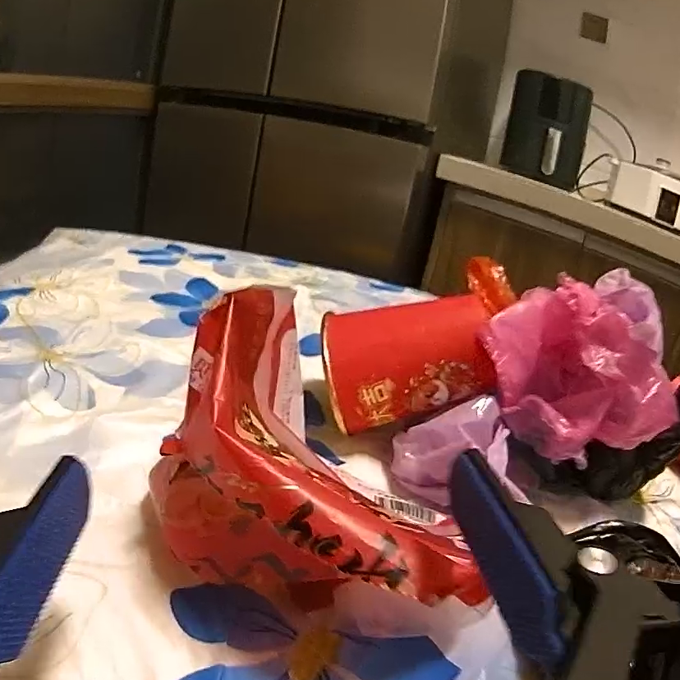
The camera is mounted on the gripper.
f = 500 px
Question: The red can seen at (397, 363): how wide (cm)? Return JSON.
Answer: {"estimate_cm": 5.7}

Question: Which one is farther, camera-wise: the red wrapper seen at (250, 507) or the tall fridge seen at (337, 37)? Return JSON.
Answer: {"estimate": "tall fridge"}

Question: What's the end-to-end length of the red can seen at (397, 363) (cm)? Return JSON.
Answer: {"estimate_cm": 7.9}

Question: What's the camera's distance to the red can seen at (397, 363) (cm)? Return JSON.
Answer: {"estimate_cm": 23.7}

